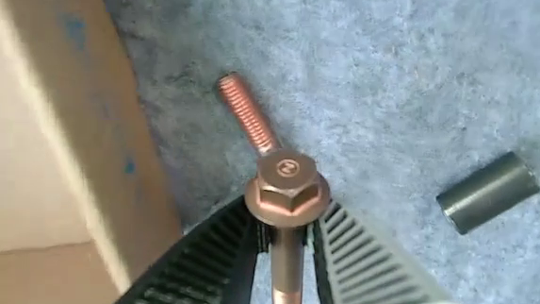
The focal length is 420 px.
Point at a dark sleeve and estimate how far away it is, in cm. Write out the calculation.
Location: (488, 191)
Edges: (446, 215), (528, 169)
Size in the image = sqrt((528 - 446)^2 + (215 - 169)^2) = 94 px
True size: about 3.4 cm
Distance from the camera = focal length * true size / size in the image = 420 * 3.4 / 94 = 15.2 cm
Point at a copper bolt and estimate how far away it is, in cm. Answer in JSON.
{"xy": [287, 283], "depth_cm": 13.0}
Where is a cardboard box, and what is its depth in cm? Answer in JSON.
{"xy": [57, 143], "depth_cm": 11.2}
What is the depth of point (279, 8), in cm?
14.6
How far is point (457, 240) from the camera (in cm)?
18.5
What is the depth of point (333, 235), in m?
0.106
